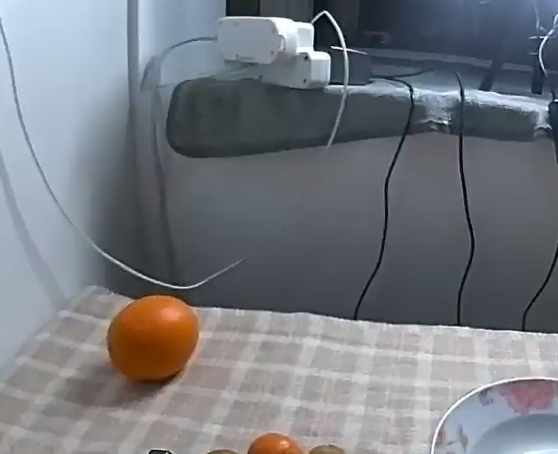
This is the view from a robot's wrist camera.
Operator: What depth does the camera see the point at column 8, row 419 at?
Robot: 36.2 cm.
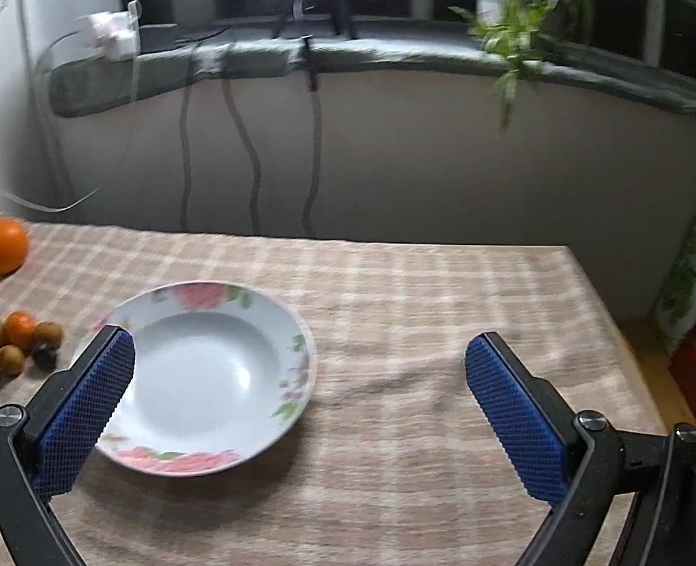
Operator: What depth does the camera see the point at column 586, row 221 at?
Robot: 54.8 cm.
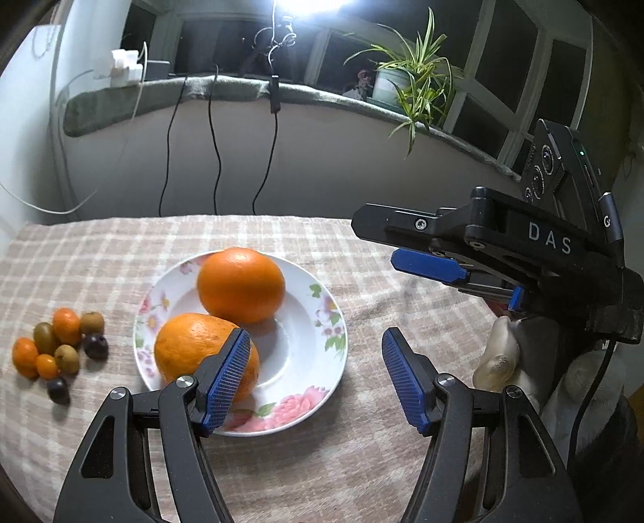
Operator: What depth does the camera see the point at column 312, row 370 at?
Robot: 18.5 cm.
